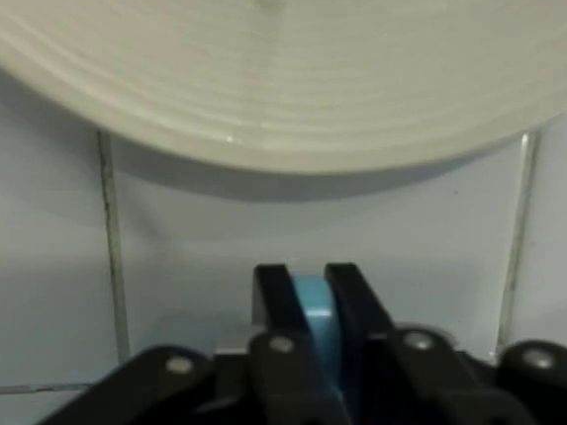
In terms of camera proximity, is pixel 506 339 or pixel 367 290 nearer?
pixel 367 290

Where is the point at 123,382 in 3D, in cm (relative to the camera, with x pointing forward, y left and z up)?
(11.3, 2.6, -2.7)

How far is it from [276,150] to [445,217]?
0.065m

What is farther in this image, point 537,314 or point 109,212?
point 537,314

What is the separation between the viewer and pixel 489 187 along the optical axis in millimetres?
203

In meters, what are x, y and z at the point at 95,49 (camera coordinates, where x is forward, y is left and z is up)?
(0.150, 0.040, 0.034)

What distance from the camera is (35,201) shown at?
0.185m

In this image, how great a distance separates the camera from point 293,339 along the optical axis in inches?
5.13

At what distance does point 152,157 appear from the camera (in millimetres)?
186

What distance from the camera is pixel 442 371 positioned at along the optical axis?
4.83 inches

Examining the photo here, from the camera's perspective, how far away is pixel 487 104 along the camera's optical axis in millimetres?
166

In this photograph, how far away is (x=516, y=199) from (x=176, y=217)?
0.091 metres

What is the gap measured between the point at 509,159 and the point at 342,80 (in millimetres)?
60

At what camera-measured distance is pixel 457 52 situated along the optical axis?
0.546 feet

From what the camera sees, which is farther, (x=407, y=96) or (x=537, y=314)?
(x=537, y=314)

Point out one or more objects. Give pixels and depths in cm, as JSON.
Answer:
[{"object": "plate", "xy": [331, 32], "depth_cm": 16.5}]

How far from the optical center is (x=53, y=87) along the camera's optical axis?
0.145m

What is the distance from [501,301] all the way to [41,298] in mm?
131
